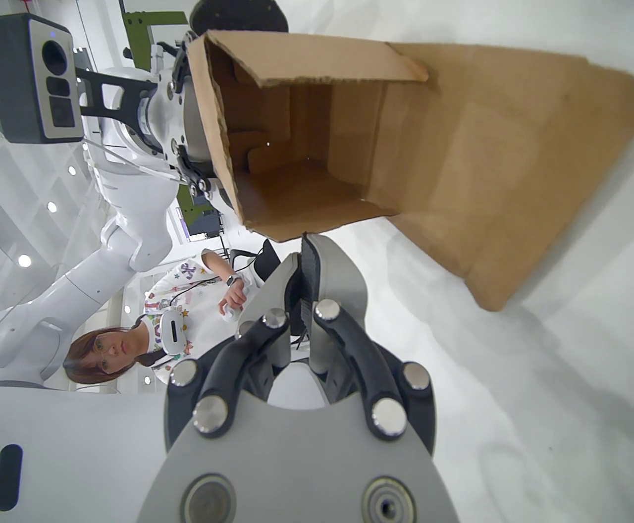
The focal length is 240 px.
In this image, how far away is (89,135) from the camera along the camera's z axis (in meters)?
0.243

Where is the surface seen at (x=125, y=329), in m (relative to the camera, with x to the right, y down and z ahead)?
(-0.657, 0.303, 0.775)

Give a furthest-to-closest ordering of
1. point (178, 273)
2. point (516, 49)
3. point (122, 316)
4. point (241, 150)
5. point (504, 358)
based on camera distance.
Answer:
point (122, 316)
point (178, 273)
point (241, 150)
point (504, 358)
point (516, 49)

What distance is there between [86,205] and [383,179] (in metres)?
7.114

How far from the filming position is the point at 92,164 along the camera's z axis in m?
0.269

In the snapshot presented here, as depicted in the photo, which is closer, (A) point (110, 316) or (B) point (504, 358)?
(B) point (504, 358)

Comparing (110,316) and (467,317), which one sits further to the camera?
(110,316)

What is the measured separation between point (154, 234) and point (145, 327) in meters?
0.607

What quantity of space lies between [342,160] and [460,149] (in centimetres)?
8.2

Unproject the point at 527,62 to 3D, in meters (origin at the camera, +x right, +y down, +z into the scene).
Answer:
(0.061, -0.052, 0.060)

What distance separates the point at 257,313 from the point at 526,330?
100 millimetres

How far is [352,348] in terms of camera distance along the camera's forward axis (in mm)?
71

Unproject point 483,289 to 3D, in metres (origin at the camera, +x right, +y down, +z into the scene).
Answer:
(0.069, 0.019, 0.092)

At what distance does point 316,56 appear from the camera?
7.8 cm

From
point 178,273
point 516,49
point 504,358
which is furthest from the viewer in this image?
point 178,273

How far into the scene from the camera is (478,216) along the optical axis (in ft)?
0.287

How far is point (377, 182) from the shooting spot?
134mm

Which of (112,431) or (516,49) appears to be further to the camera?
(112,431)

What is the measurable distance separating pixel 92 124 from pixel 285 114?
239 millimetres

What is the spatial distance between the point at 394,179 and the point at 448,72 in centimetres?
5.0

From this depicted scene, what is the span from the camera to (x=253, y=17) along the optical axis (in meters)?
0.122

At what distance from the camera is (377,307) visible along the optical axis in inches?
6.88

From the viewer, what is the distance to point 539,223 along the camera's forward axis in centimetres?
6.9
